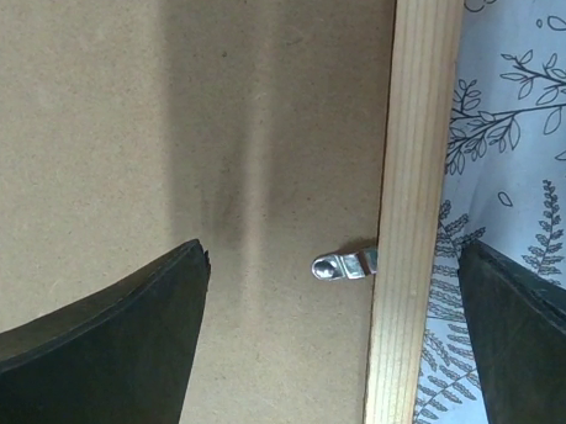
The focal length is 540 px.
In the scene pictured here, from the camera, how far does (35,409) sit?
0.231 feet

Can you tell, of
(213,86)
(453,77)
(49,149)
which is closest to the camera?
(453,77)

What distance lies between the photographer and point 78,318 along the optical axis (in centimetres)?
9.4

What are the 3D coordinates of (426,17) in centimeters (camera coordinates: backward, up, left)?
(-12.3, 4.7, -3.4)

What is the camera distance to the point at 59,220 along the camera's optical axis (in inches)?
7.11

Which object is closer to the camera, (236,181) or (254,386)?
(236,181)

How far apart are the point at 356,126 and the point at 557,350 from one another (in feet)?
0.263

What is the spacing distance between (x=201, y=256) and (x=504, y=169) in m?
0.085

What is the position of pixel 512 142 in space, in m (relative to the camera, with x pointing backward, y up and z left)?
(-0.133, 0.018, -0.060)

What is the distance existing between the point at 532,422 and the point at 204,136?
11.0cm

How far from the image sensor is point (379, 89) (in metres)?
0.137

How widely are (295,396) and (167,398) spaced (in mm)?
75

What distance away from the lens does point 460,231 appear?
0.481ft

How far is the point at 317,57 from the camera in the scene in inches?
5.47

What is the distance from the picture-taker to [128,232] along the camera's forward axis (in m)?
0.175

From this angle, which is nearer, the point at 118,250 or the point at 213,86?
the point at 213,86

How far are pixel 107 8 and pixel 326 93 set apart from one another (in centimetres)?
6.5

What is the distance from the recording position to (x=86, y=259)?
18.4cm

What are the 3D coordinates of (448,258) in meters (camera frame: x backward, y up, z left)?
(-0.151, -0.013, -0.048)

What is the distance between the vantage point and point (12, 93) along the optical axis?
16.6cm

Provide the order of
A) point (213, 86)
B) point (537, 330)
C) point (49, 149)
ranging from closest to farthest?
1. point (537, 330)
2. point (213, 86)
3. point (49, 149)

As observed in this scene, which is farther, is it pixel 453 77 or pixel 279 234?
pixel 279 234

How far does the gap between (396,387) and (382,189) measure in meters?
0.067
